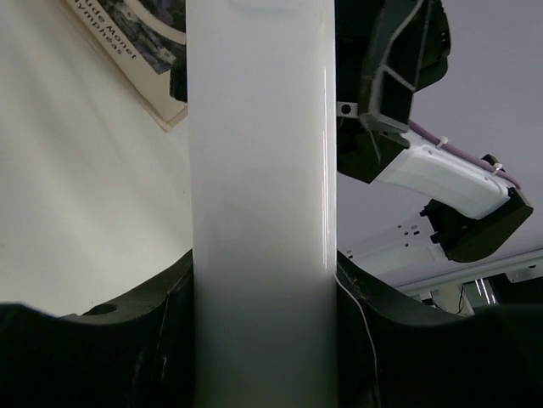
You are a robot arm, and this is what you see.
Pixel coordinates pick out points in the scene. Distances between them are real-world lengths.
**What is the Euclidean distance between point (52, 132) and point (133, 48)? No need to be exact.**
roughly 19cm

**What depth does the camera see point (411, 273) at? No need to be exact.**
roughly 91cm

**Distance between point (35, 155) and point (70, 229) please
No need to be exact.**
roughly 8cm

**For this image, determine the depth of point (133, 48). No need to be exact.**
roughly 46cm

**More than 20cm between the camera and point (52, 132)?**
yes

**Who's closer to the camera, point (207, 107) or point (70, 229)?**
point (207, 107)

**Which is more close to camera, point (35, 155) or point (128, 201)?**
point (35, 155)

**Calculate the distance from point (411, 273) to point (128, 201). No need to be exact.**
roughly 77cm

